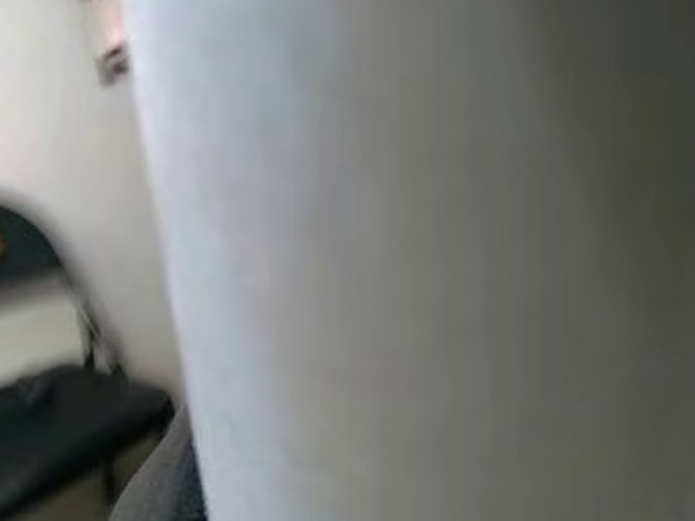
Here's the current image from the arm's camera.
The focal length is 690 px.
- Pixel (x=444, y=287) is how far from the camera, in centimetres? Leave out the unit.
= 4.9
- From pixel (x=473, y=86), how far is pixel (x=569, y=105), in centimetres? Leave out the unit.
= 0.6
- Can you tell if pixel (x=144, y=506) is closer to the camera than pixel (x=569, y=105)? Answer yes or no.
= no
- Does the gap between the lens and pixel (x=260, y=385) exceed 10 cm? Answer yes or no.
= no
